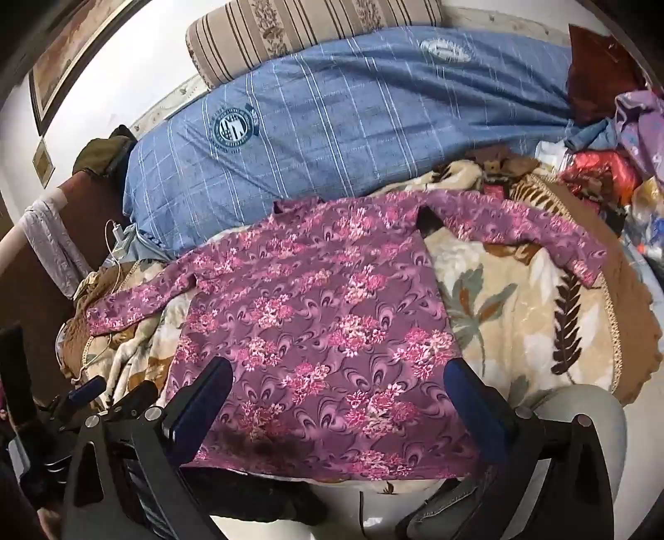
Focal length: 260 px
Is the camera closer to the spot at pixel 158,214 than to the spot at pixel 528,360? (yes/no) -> no
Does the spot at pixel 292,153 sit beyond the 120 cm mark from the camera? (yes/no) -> no
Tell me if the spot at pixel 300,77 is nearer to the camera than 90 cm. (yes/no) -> yes
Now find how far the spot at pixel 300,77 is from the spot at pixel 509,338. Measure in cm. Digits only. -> 65.0
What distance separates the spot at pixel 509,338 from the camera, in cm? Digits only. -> 21.4
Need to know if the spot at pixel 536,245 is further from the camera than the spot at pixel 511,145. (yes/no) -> no
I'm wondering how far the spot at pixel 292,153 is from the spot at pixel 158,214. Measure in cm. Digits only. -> 47.0
